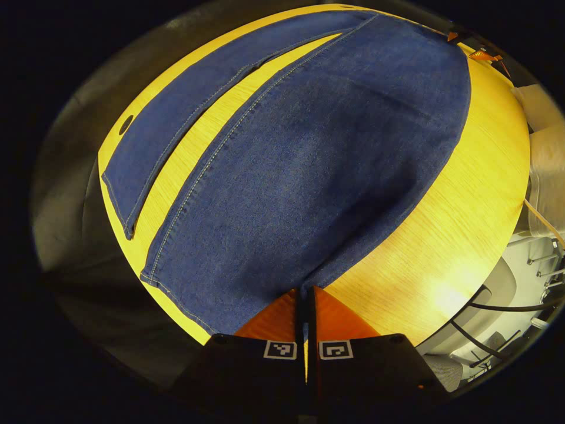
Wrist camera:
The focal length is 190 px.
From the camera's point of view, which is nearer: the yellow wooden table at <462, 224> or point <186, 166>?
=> Between the yellow wooden table at <462, 224> and point <186, 166>, the one that comes first in depth is the yellow wooden table at <462, 224>.
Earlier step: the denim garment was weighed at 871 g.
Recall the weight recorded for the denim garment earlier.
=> 871 g.
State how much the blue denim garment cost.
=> I can't tell the garment's price from the photo.
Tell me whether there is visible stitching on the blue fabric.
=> Yes, a line of light stitching runs along the fabric.
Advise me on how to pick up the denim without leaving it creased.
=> Grip it by an edge and lift slowly.
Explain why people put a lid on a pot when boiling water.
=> A lid traps heat and steam, so the water boils faster and uses less energy.
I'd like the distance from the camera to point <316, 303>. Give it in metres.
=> The z-distance from the camera to point <316, 303> is 0.104 m.
